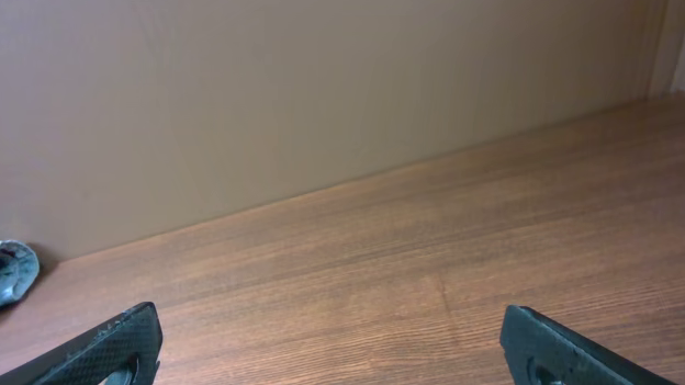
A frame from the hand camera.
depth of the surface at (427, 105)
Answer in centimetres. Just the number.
56.6
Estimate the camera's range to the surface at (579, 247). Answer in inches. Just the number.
13.6
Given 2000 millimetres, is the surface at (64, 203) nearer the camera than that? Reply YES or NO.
YES
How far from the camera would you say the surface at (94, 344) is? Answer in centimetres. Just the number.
6.8
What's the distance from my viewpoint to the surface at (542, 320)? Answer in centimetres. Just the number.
8.1
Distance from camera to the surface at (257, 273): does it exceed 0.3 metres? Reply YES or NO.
YES
